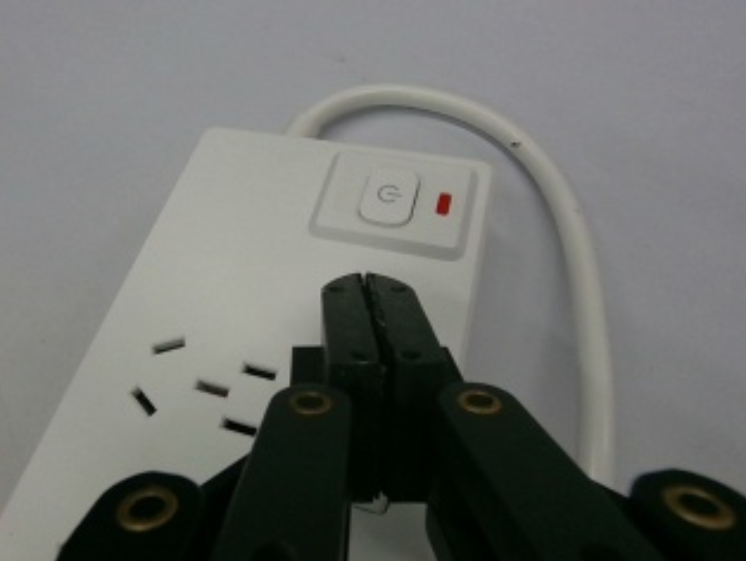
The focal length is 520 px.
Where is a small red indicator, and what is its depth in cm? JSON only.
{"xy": [445, 196], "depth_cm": 12.9}
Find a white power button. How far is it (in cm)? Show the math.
Location: (393, 184)
Opposite edges: (365, 191), (414, 201)
Size in pixels = sqrt((414 - 365)^2 + (201 - 191)^2) = 50 px
Actual size ≈ 1.3 cm
Distance = focal length * actual size / size in pixels = 520 * 1.3 / 50 = 13.5 cm
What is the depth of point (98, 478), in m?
0.11
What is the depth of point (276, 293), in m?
0.12
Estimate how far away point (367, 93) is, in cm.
17.7
